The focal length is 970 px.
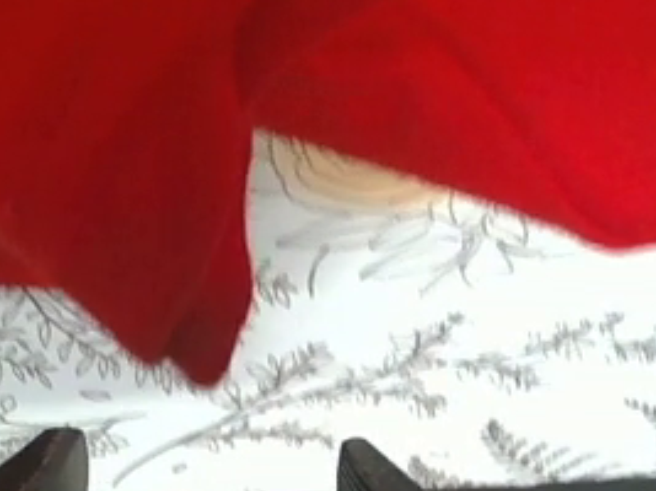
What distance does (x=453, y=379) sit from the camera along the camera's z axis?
195 millimetres

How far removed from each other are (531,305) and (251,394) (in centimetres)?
5.6

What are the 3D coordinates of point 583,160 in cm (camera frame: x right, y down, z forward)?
(3.8, -1.2, 15.0)

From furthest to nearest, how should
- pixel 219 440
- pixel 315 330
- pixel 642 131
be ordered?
pixel 219 440
pixel 315 330
pixel 642 131

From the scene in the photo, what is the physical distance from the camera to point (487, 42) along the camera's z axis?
0.13m

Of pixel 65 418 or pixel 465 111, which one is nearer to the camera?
pixel 465 111

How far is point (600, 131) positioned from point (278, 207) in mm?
48

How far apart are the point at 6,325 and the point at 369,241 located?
0.07 meters

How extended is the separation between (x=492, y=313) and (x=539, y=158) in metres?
0.04

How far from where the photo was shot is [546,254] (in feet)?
0.56

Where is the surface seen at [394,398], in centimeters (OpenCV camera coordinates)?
(1.3, 3.2, 19.8)

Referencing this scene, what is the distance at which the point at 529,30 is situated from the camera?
5.17 inches

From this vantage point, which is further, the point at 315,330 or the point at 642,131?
the point at 315,330

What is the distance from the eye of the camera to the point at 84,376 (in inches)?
7.02

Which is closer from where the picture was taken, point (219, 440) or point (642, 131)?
point (642, 131)

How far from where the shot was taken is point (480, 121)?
0.14 m

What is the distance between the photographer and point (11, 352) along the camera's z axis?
0.17 m

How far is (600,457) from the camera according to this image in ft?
0.75

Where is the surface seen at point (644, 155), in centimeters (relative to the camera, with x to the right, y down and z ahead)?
(4.7, -1.3, 15.2)

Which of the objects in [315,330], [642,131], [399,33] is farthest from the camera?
[315,330]

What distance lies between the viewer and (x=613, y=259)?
0.568 feet

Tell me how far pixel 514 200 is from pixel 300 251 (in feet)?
0.12

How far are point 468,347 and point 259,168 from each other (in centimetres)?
6.4
